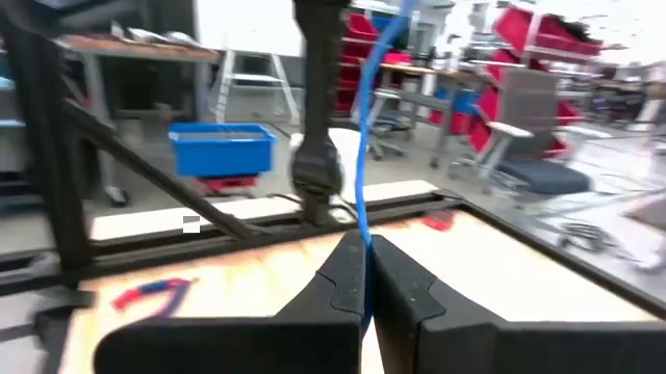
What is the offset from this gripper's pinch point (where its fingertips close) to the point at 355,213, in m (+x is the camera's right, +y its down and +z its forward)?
(0.029, 0.028, 0.527)

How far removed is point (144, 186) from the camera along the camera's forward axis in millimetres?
2358

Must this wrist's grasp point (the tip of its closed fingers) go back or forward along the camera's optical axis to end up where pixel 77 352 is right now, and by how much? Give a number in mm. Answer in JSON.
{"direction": "forward", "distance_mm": 238}

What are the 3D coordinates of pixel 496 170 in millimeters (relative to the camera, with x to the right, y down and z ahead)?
(1002, -109, 2070)

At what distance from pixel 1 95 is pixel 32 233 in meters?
0.70

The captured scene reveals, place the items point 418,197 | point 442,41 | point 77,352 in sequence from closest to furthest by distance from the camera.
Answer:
point 77,352 → point 418,197 → point 442,41

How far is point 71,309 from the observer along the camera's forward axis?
0.40m

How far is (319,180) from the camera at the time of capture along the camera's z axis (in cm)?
55.9

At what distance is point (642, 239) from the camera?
2431mm

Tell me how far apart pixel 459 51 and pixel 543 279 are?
3.10 meters

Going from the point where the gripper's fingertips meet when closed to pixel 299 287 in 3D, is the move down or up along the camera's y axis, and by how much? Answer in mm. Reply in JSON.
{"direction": "down", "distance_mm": 121}

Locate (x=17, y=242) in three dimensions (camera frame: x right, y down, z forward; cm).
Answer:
(-159.0, 27.1, 167.2)

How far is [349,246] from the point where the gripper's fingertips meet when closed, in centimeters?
1.8

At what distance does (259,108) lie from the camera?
15.873 ft

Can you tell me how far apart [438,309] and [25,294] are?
0.54m

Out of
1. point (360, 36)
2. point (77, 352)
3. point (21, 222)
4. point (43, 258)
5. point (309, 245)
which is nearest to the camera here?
point (77, 352)

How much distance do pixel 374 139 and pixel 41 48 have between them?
3.55 metres

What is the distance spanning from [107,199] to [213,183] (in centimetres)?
73.2

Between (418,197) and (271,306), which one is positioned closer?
(271,306)

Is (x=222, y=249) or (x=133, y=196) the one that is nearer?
(x=222, y=249)

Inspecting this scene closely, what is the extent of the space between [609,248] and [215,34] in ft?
14.58

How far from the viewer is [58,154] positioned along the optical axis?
37.6 centimetres

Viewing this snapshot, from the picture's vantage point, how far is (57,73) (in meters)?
0.35

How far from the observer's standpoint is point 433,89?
3.56m

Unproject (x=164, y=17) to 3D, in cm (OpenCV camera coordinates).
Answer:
(-168.3, -170.5, 331.2)

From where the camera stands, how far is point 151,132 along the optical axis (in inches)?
104.94

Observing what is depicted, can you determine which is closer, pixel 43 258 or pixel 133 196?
pixel 43 258
